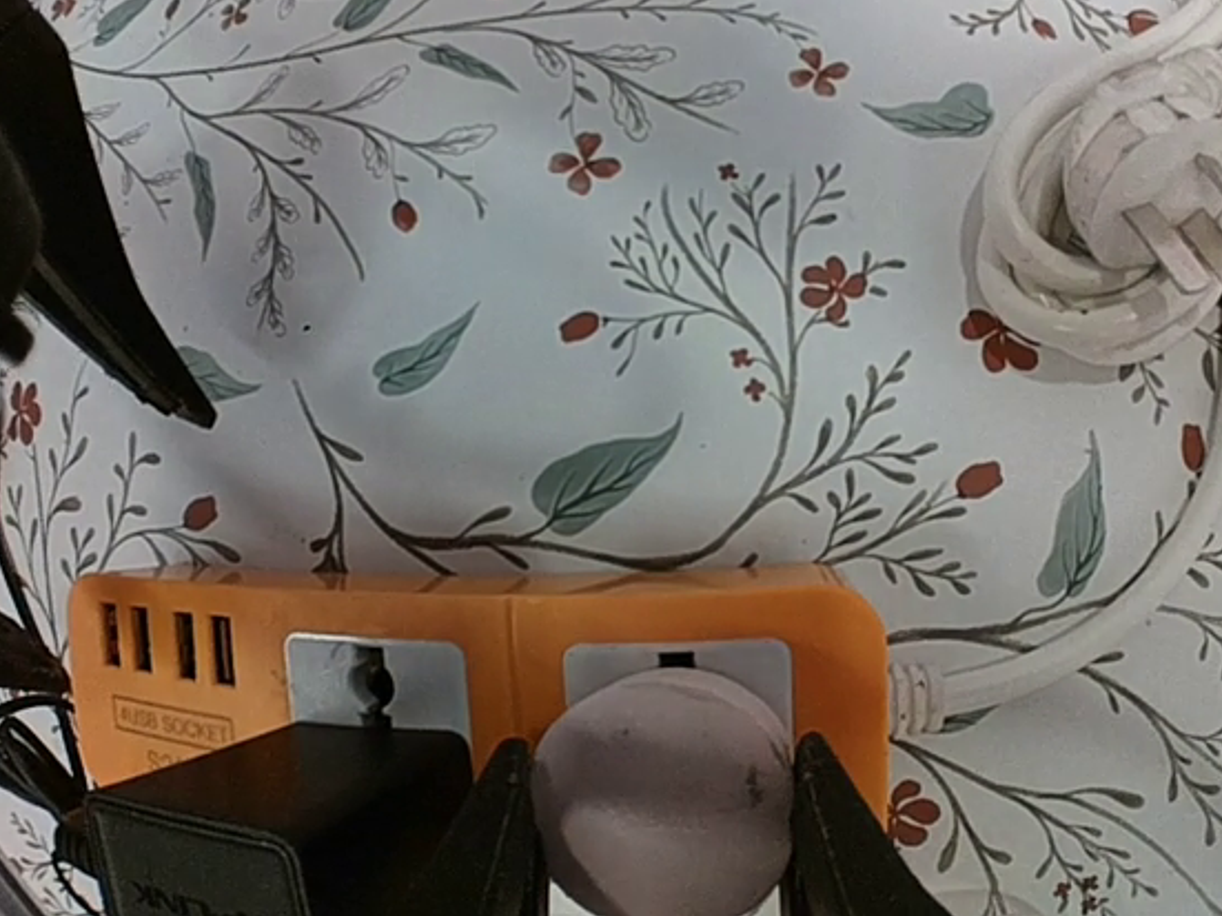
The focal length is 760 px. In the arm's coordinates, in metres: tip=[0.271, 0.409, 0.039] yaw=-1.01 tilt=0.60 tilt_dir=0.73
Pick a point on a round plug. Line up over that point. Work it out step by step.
Round plug: at (659, 768)
Spot straight below the gripper: (661, 771)
Error right in the picture ≈ 0.001 m
Error up in the picture ≈ 0.003 m
Picture right, in the arm's axes = (cos(yaw), sin(yaw)) = (cos(-1.01), sin(-1.01)) = (0.532, -0.847)
Picture up, in the arm's axes = (-sin(yaw), cos(yaw)) = (0.847, 0.532)
Move = error right · picture right + error up · picture up = 0.001 · (0.532, -0.847) + 0.003 · (0.847, 0.532) = (0.003, 0.001) m
Target = tip + move = (0.271, 0.409) + (0.003, 0.001) = (0.274, 0.410) m
Length of the move = √(0.003² + 0.001²) = 0.003 m
Already lined up (within 0.02 m)? 0.003 < 0.02, so yes
